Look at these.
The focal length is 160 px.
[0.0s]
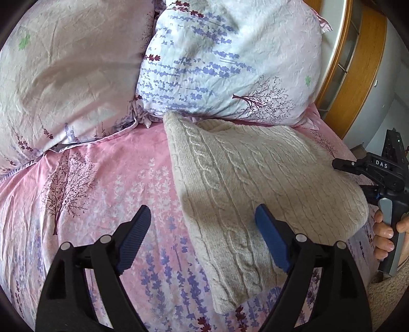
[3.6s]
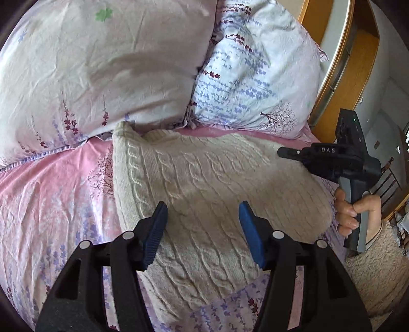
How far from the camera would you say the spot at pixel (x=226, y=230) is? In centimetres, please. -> 12.7 cm.
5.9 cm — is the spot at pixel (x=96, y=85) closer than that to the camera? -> Nope.
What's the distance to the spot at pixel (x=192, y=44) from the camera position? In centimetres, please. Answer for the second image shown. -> 19.2 cm.
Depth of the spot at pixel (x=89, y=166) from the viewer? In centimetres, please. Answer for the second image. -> 18.4 cm.
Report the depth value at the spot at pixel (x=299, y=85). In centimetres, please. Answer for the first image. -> 22.7 cm.
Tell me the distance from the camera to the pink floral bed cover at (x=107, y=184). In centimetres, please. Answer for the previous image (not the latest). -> 16.3 cm.
